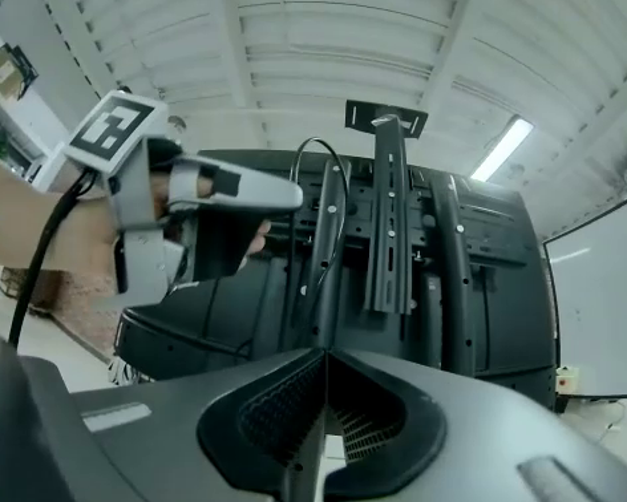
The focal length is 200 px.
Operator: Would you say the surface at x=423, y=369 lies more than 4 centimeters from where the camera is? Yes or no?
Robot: yes
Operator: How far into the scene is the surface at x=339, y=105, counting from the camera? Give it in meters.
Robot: Approximately 1.494 meters.
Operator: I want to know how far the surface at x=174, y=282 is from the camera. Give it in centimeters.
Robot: Its depth is about 13.3 centimeters.
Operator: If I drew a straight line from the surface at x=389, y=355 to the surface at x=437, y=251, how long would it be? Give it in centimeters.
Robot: Somewhere around 20.0 centimeters.
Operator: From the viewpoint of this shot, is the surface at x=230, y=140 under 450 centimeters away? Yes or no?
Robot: yes
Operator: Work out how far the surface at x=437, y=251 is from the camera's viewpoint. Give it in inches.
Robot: Roughly 12.4 inches.
